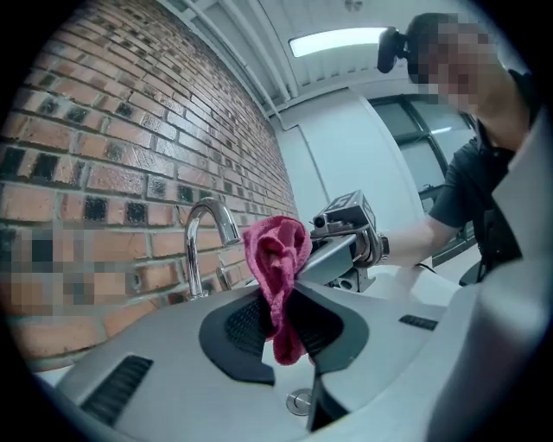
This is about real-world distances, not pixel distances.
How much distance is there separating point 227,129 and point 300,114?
5.097ft

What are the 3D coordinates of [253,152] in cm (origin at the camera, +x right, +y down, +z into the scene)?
(-15.3, -43.3, 77.1)

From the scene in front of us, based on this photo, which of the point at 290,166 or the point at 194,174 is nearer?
the point at 194,174

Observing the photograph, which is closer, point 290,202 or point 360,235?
point 360,235

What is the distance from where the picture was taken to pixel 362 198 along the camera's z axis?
173mm

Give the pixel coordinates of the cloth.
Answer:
(279, 264)

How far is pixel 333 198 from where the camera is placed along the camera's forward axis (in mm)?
1403

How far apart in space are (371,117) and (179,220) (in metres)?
2.16

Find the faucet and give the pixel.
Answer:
(228, 226)

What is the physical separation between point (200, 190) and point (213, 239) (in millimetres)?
148

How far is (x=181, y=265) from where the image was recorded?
238 millimetres

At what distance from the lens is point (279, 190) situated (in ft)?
3.54

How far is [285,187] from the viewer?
1.30 m

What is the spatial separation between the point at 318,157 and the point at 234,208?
1.39 m

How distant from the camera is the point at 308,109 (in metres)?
1.49

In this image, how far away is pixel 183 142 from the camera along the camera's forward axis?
11.83 inches

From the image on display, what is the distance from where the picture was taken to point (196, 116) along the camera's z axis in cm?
35.7

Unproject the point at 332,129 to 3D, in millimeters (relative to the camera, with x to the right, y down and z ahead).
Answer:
(692, -1145, 1389)
